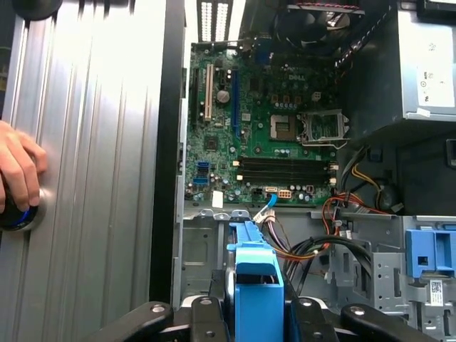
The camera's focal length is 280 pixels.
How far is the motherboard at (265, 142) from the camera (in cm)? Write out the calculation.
True span ≈ 22.1 cm
Edge pixels: (263, 202), (270, 62)
Span in pixels = √((270 − 263)² + (202 − 62)²) = 140 px
Depth = focal length × true span / span in pixels = 280 × 22.1 / 140 = 44.2 cm
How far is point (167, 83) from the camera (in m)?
0.27
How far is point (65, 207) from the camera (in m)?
0.42
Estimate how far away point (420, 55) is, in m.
0.31
